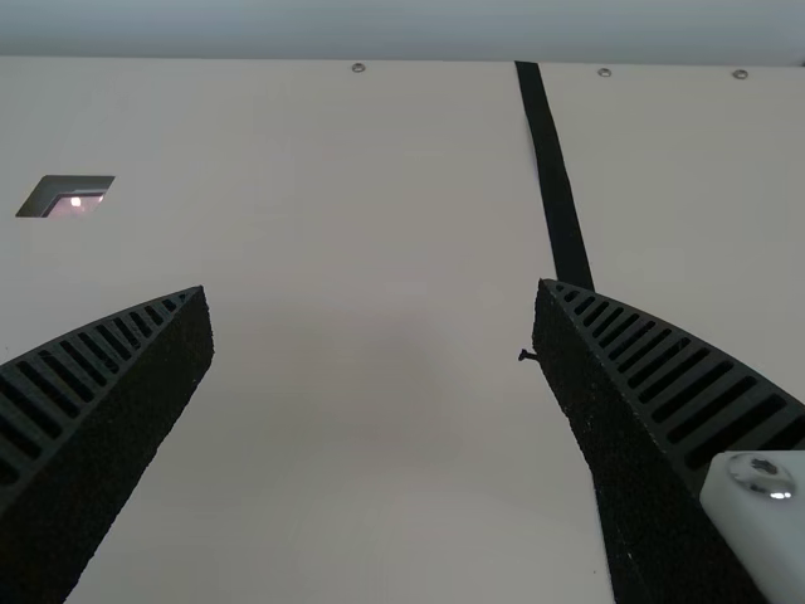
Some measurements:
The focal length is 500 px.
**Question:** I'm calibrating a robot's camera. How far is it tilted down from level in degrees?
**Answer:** 53°

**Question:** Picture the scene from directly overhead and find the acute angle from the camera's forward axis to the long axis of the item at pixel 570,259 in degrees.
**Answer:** 3°

